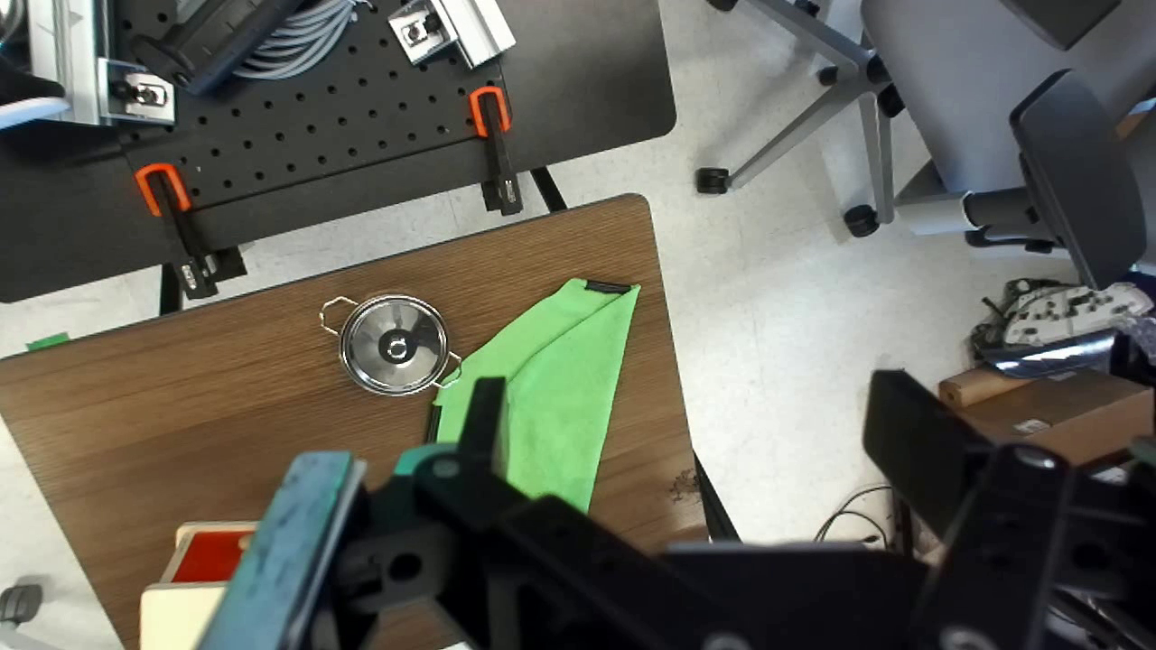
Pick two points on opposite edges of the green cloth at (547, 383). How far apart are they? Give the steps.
True span ≈ 16.2 cm
Opposite edges: (462, 363), (612, 399)
Span in the image = sqrt((612 - 462)^2 + (399 - 363)^2) = 154 px
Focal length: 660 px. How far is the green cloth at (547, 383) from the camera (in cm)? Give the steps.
Distance = focal length * true span / span in the image = 660 * 16.2 / 154 = 69.4 cm
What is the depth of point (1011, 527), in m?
0.09
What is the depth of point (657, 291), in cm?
70.0
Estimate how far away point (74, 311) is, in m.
1.20
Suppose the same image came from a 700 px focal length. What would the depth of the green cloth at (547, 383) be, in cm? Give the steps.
Distance = focal length * true span / span in the image = 700 * 16.2 / 154 = 73.6 cm
